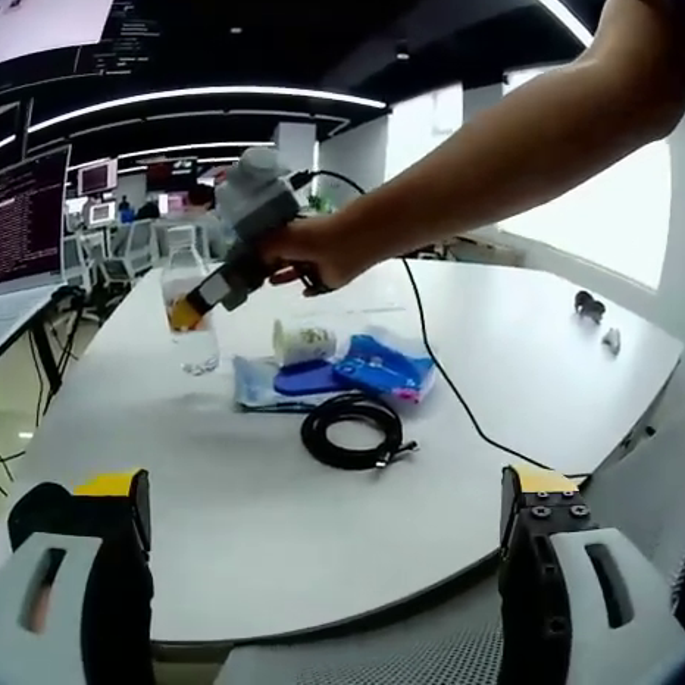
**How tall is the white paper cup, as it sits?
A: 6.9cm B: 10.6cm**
A: 6.9cm

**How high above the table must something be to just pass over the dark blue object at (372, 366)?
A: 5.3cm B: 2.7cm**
A: 5.3cm

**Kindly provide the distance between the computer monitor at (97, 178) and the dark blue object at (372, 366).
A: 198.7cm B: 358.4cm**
B: 358.4cm

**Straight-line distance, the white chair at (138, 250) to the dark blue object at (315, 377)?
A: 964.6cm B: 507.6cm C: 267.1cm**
C: 267.1cm

